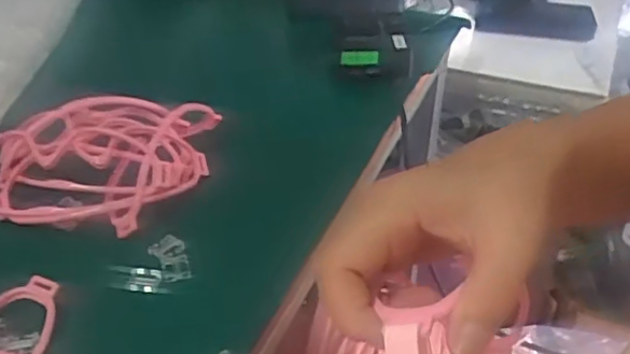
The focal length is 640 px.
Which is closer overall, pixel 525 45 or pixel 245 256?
pixel 245 256

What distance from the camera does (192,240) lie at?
21.15 inches

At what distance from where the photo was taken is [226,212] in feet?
1.823

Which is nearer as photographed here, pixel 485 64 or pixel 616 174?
pixel 616 174

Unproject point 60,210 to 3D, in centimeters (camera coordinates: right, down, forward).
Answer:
(-16.9, 2.3, 43.2)

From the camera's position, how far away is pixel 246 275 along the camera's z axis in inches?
22.00

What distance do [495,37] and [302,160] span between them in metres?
0.430

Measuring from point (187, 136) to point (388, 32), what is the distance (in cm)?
22.0

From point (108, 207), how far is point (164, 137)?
68mm

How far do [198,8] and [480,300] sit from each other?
0.623 meters

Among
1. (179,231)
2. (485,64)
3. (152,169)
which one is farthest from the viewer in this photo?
(485,64)

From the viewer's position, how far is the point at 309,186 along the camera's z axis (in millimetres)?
578

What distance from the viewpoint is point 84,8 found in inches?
28.53

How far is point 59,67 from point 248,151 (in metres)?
0.286

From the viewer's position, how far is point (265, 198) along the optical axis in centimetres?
57.2

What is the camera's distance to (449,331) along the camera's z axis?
22.6 centimetres

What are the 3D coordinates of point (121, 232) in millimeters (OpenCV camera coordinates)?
(-130, 38, 433)

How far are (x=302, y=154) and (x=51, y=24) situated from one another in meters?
0.305

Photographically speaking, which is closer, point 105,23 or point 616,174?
point 616,174

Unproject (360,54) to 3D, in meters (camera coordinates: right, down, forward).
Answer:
(0.042, -0.111, 0.593)

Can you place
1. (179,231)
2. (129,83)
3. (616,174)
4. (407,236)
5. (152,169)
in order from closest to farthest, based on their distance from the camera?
(407,236) → (616,174) → (152,169) → (179,231) → (129,83)

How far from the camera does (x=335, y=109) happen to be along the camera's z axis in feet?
1.888

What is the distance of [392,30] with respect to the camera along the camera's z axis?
2.057ft
